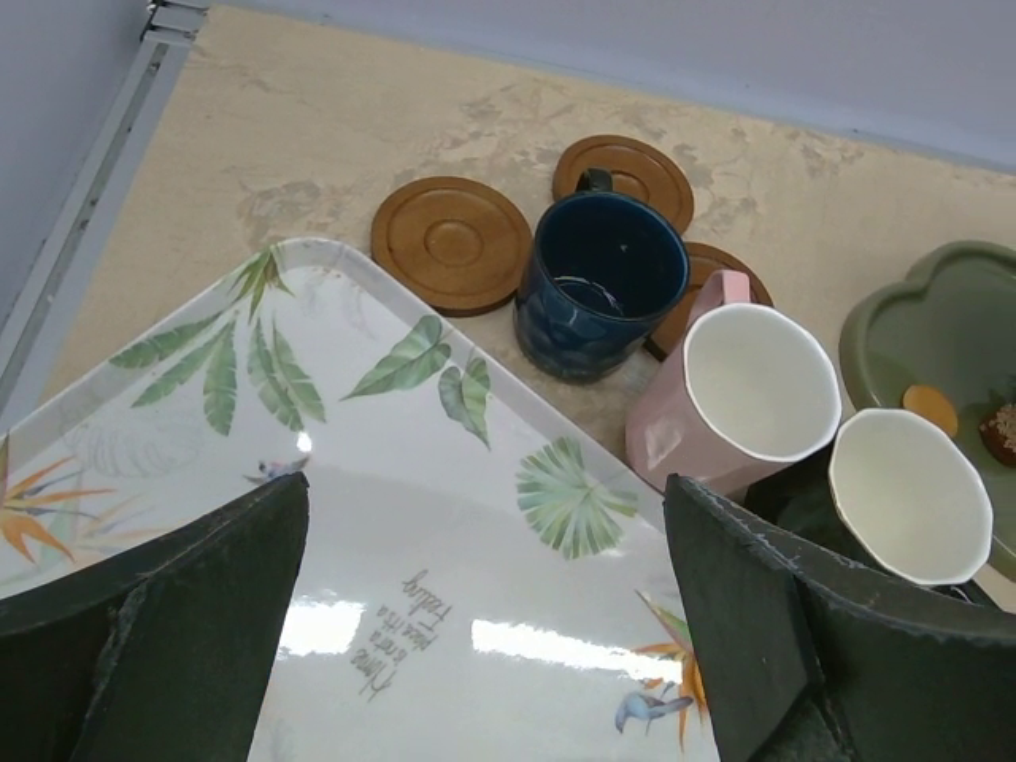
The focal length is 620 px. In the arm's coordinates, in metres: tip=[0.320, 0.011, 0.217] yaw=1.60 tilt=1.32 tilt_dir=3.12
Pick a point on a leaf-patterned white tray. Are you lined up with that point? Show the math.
Leaf-patterned white tray: at (484, 611)
Going straight down, the gripper lands at: (430, 602)
Error right in the image: about 0.029 m
Error up in the image: about -0.004 m
Image right, in the arm's axes = (cos(yaw), sin(yaw)) = (cos(1.60), sin(1.60)) = (-0.029, 1.000)
Image up, in the arm's axes = (-sin(yaw), cos(yaw)) = (-1.000, -0.029)
Move = error right * image right + error up * image up = 0.029 * (-0.029, 1.000) + (-0.004) * (-1.000, -0.029) = (0.003, 0.029) m
Target = tip + move = (0.320, 0.011) + (0.003, 0.029) = (0.323, 0.040) m
Length of the move = sqrt(0.003^2 + 0.029^2) = 0.029 m
Lined up (within 0.02 m)? 0.029 >= 0.02, so no
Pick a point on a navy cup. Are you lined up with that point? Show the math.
Navy cup: at (605, 277)
Going straight down, the gripper lands at: (430, 602)
Error right in the image: about 0.100 m
Error up in the image: about 0.200 m
Image right, in the arm's axes = (cos(yaw), sin(yaw)) = (cos(1.60), sin(1.60)) = (-0.029, 1.000)
Image up, in the arm's axes = (-sin(yaw), cos(yaw)) = (-1.000, -0.029)
Move = error right * image right + error up * image up = 0.100 * (-0.029, 1.000) + 0.200 * (-1.000, -0.029) = (-0.203, 0.094) m
Target = tip + move = (0.320, 0.011) + (-0.203, 0.094) = (0.117, 0.105) m
Length of the move = sqrt((-0.203)^2 + 0.094^2) = 0.224 m
Lined up (within 0.02 m)? 0.224 >= 0.02, so no
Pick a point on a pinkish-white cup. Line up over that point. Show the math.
Pinkish-white cup: at (742, 400)
Going straight down, the gripper lands at: (430, 602)
Error right in the image: about 0.157 m
Error up in the image: about 0.097 m
Image right, in the arm's axes = (cos(yaw), sin(yaw)) = (cos(1.60), sin(1.60)) = (-0.029, 1.000)
Image up, in the arm's axes = (-sin(yaw), cos(yaw)) = (-1.000, -0.029)
Move = error right * image right + error up * image up = 0.157 * (-0.029, 1.000) + 0.097 * (-1.000, -0.029) = (-0.102, 0.154) m
Target = tip + move = (0.320, 0.011) + (-0.102, 0.154) = (0.218, 0.165) m
Length of the move = sqrt((-0.102)^2 + 0.154^2) = 0.185 m
Lined up to begin with (within 0.02 m)? 0.185 >= 0.02, so no
